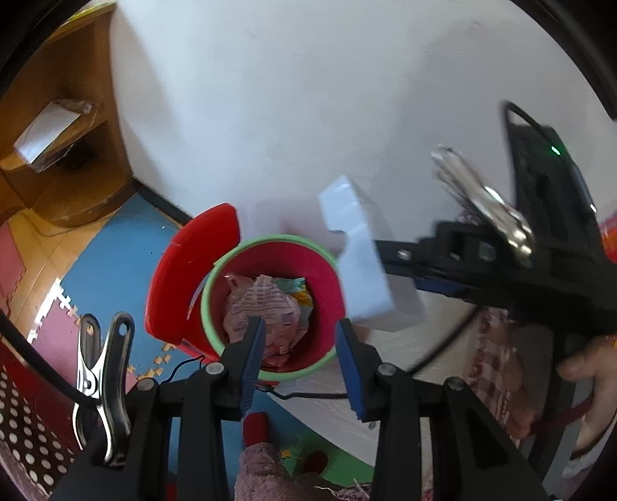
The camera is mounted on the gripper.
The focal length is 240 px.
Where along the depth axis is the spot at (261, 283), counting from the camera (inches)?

17.3 inches

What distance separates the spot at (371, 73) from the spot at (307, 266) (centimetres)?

36.2 centimetres

